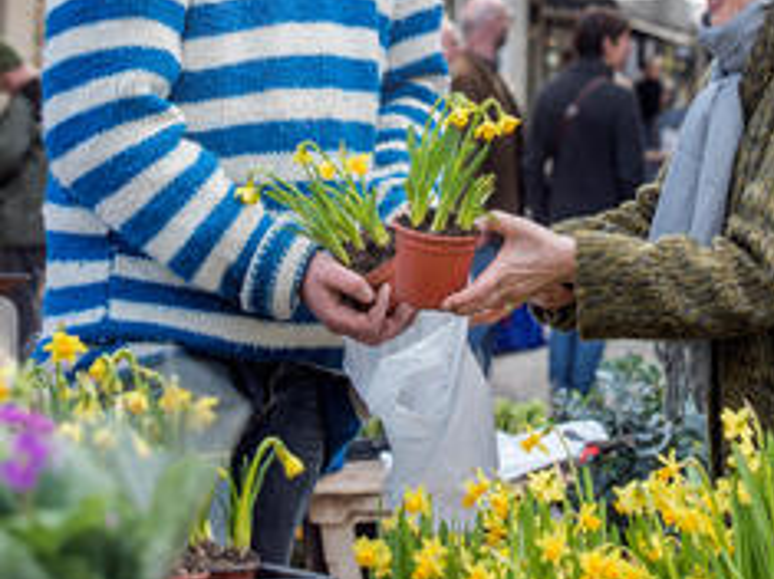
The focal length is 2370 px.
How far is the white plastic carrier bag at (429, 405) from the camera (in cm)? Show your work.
Opposite edges: (402, 333), (461, 524)
Actual span ≈ 26.5 cm
Apparent span = √((461 − 402)² + (524 − 333)²) = 200 px
Distance from the camera = focal length × actual span / apparent span = 2370 × 26.5 / 200 = 314.0 cm
